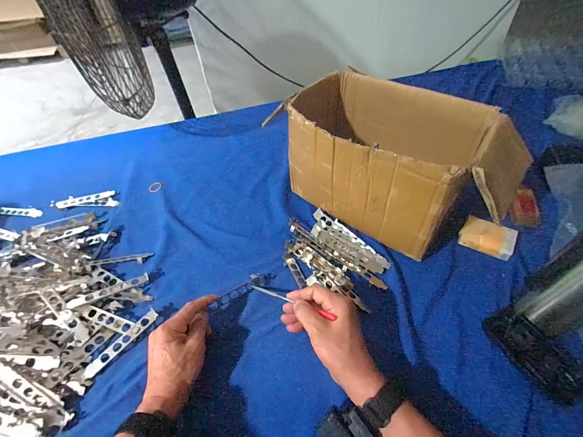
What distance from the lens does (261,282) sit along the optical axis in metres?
0.482

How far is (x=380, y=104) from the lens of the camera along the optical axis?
1.844ft

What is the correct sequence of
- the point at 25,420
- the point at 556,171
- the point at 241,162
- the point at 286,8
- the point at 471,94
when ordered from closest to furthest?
the point at 25,420 → the point at 556,171 → the point at 241,162 → the point at 471,94 → the point at 286,8

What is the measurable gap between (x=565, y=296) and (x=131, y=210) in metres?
0.754

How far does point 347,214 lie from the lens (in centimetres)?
51.5

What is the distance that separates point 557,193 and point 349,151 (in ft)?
1.273

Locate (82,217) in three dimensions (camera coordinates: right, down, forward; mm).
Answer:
(-451, -2, 619)

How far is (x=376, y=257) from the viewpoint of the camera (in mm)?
491

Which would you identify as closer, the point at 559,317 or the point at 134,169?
the point at 559,317

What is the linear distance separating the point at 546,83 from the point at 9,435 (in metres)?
1.306

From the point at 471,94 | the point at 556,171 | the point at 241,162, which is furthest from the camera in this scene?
the point at 471,94

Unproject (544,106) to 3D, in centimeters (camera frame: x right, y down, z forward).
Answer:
(62.8, -27.8, 71.1)

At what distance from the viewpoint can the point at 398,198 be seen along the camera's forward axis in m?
0.416

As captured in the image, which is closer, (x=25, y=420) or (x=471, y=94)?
(x=25, y=420)

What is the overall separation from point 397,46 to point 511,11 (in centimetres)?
40.7

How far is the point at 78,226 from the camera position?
60.0 centimetres

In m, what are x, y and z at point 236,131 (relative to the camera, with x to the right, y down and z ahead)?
(-0.158, -0.252, 0.828)

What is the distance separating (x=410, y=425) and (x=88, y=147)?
95.0 centimetres

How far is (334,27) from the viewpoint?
105.9cm

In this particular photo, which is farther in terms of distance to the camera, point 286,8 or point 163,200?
point 286,8

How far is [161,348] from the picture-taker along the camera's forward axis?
35.5cm

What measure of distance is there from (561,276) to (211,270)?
0.501 meters

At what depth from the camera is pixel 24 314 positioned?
44.7 cm
